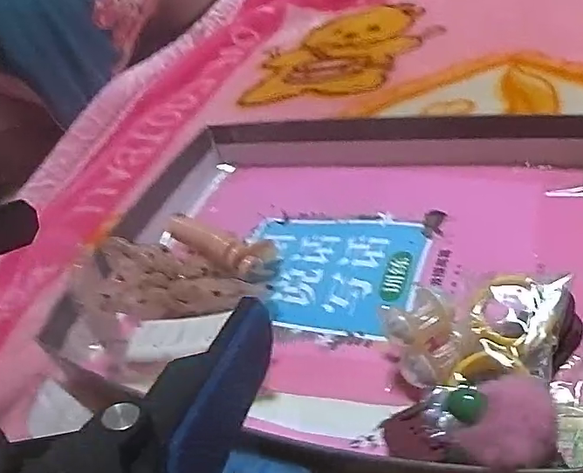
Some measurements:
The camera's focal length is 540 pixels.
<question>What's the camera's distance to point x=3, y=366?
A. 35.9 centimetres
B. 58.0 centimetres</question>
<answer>A. 35.9 centimetres</answer>
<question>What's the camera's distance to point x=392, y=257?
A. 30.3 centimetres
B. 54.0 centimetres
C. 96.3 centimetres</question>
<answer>A. 30.3 centimetres</answer>
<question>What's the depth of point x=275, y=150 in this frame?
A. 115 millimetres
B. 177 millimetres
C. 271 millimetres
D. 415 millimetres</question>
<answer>D. 415 millimetres</answer>
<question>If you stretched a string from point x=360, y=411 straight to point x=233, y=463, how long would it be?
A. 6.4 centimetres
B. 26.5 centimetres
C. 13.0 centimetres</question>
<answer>A. 6.4 centimetres</answer>
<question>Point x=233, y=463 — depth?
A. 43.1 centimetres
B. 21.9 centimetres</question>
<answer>B. 21.9 centimetres</answer>
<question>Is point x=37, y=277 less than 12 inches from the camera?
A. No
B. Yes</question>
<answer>A. No</answer>
